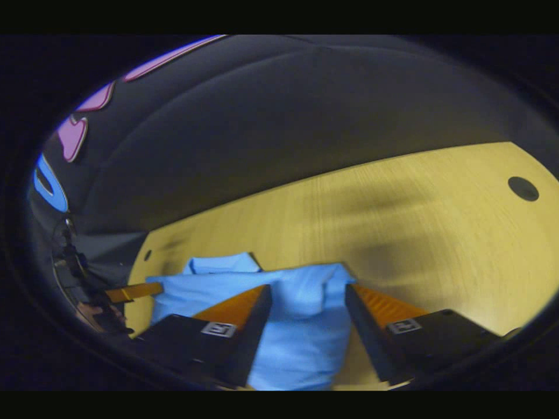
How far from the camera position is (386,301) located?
90mm

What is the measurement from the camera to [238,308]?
101mm

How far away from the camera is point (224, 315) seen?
0.087 meters

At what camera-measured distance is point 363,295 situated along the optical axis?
0.107 metres

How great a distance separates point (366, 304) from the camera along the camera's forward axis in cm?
9.3

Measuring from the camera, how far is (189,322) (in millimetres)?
67
